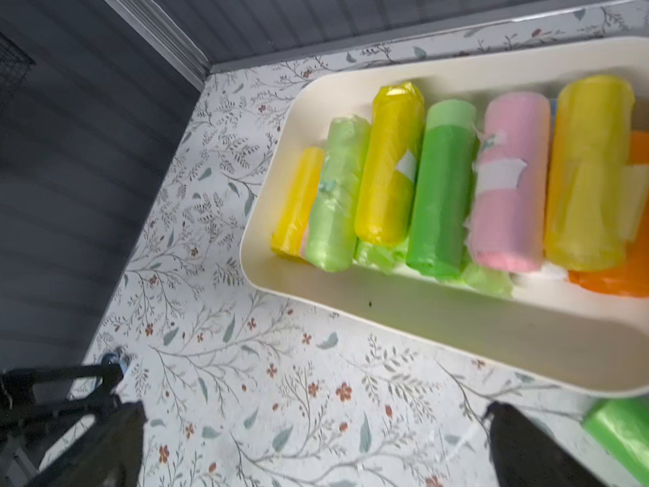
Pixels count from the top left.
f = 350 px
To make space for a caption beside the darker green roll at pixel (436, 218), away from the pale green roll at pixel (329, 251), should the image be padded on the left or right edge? right
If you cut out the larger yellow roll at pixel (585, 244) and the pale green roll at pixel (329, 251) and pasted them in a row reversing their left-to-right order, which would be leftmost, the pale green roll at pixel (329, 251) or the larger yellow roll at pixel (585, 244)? the larger yellow roll
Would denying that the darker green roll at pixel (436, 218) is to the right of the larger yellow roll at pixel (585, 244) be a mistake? no
